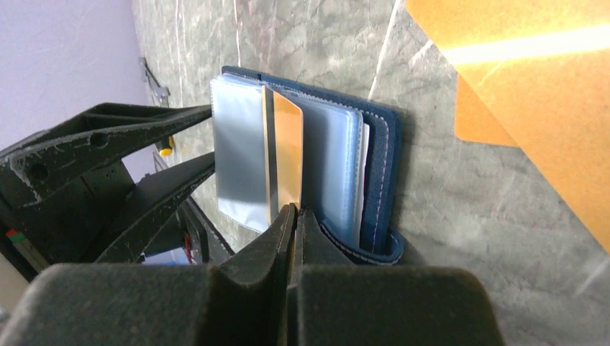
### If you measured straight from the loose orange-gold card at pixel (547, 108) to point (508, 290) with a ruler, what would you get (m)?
0.048

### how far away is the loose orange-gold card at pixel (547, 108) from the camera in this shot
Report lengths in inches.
2.6

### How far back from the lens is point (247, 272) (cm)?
7.2

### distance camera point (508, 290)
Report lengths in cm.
8.2

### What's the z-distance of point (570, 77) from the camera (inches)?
2.4

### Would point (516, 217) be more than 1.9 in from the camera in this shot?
Yes

